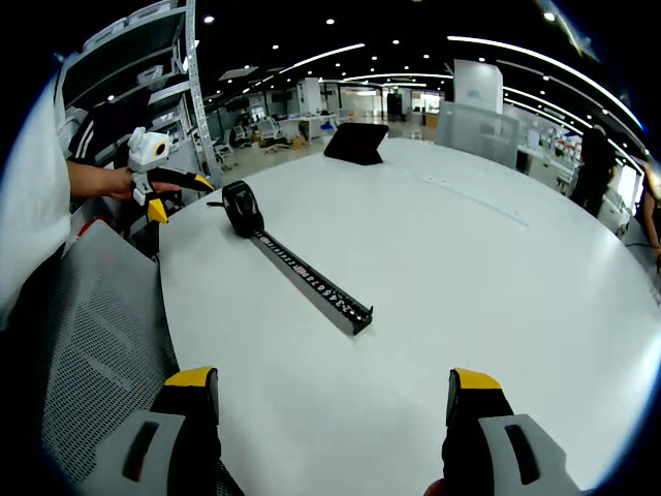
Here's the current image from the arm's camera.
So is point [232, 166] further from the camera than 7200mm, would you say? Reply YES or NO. NO
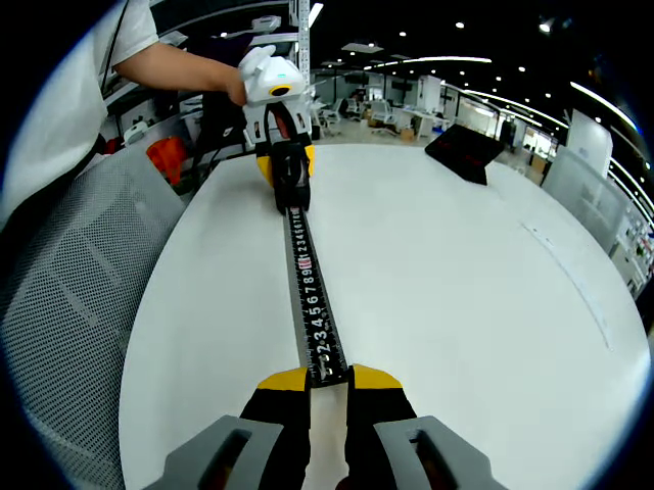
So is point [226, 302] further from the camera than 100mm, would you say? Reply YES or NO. YES
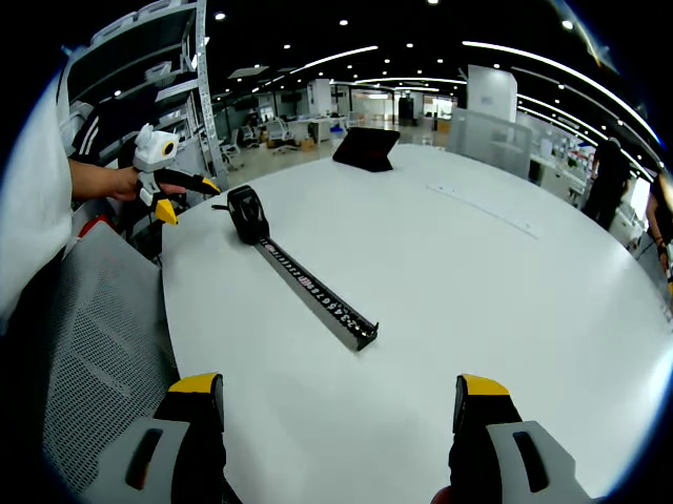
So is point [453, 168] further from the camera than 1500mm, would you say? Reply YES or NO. NO
